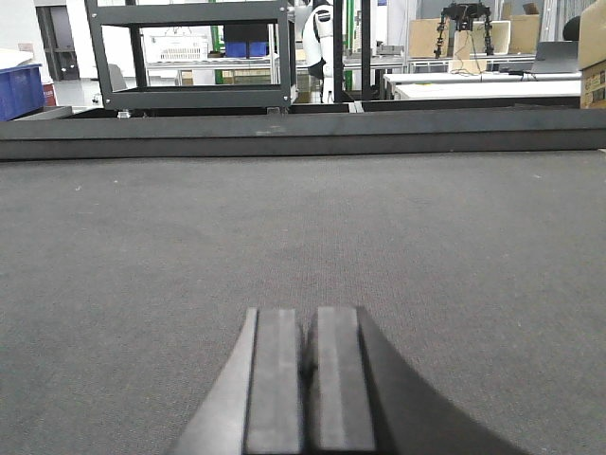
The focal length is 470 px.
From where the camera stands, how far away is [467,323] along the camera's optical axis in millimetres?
394

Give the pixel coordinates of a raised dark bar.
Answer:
(303, 133)

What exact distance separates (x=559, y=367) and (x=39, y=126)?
102.9 cm

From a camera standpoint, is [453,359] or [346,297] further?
[346,297]

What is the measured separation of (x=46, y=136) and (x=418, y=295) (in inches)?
34.91

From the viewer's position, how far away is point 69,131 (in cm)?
99.5

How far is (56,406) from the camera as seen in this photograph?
313 millimetres

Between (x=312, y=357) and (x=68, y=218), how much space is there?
64.9cm

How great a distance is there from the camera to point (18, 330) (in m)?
0.40

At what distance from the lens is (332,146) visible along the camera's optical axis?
0.97 m

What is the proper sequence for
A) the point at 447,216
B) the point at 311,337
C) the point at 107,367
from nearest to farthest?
1. the point at 311,337
2. the point at 107,367
3. the point at 447,216

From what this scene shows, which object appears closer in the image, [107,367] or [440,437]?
[440,437]

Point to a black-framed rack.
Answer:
[190, 95]

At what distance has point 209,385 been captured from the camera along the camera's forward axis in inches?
14.78

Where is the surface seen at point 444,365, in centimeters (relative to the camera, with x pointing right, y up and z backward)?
(10.5, -11.4, -34.9)

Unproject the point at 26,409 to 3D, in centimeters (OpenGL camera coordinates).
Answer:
(-18.3, -13.1, -31.3)

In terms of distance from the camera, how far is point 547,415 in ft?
0.98

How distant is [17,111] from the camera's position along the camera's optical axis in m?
1.56

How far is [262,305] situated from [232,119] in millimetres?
628
